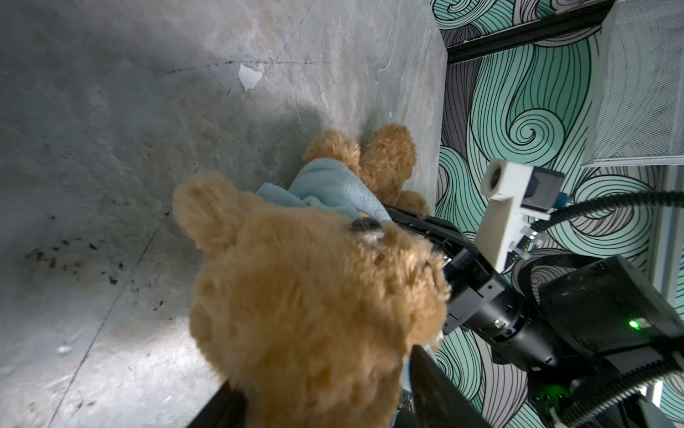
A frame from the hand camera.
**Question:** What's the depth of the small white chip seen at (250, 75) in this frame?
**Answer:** 17.0 centimetres

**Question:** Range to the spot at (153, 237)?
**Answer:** 13.0 centimetres

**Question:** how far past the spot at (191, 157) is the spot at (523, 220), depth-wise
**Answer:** 5.5 centimetres

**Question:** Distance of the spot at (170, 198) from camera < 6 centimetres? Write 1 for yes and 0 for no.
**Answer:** 0

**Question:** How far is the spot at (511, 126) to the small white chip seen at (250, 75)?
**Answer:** 68.0 centimetres

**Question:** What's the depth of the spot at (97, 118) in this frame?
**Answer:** 11.0 centimetres

